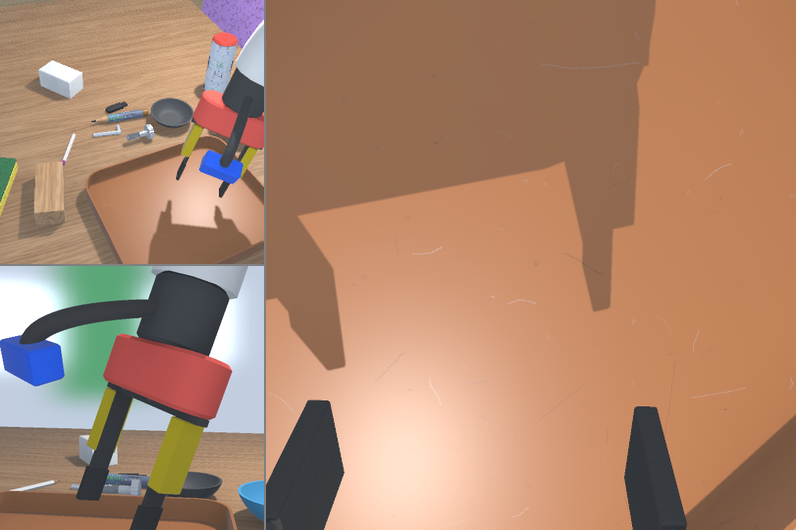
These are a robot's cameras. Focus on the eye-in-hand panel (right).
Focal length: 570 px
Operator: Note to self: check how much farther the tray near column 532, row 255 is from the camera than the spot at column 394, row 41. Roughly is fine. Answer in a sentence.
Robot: The range offset of the tray near column 532, row 255 beyond the spot at column 394, row 41 is 2 centimetres.
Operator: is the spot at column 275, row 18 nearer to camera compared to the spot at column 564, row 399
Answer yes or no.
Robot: yes
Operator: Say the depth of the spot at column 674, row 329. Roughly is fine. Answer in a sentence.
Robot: Along the camera's viewing axis, the spot at column 674, row 329 is 19 centimetres out.
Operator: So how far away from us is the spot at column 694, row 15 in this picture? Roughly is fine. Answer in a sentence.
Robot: Along the camera's viewing axis, the spot at column 694, row 15 is 16 centimetres out.
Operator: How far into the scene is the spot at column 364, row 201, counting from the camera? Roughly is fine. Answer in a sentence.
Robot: The range from the camera to the spot at column 364, row 201 is 15 centimetres.
